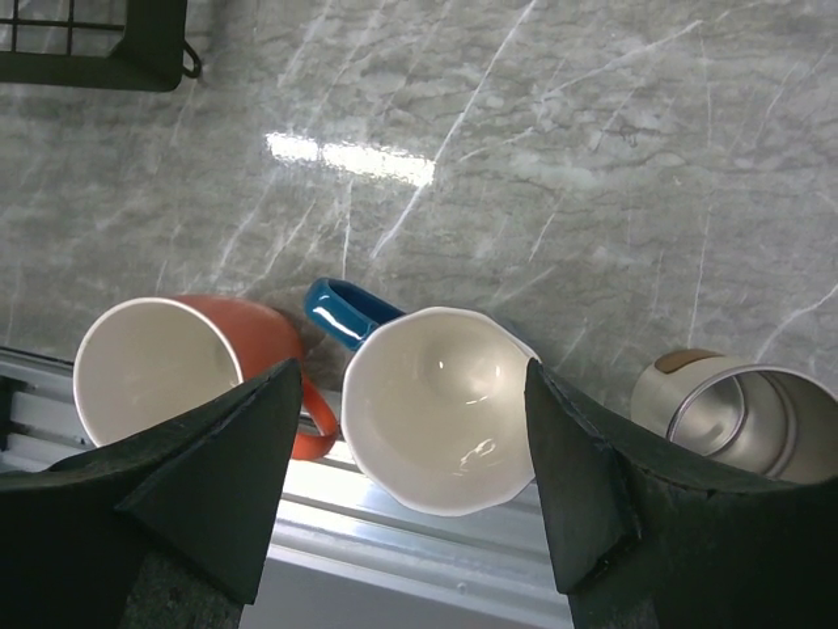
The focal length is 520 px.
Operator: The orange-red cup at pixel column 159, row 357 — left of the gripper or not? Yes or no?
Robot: yes
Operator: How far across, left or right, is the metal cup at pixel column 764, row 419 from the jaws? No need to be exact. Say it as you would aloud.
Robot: right by seven inches
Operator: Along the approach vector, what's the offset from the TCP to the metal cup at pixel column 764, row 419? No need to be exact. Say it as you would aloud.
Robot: two inches
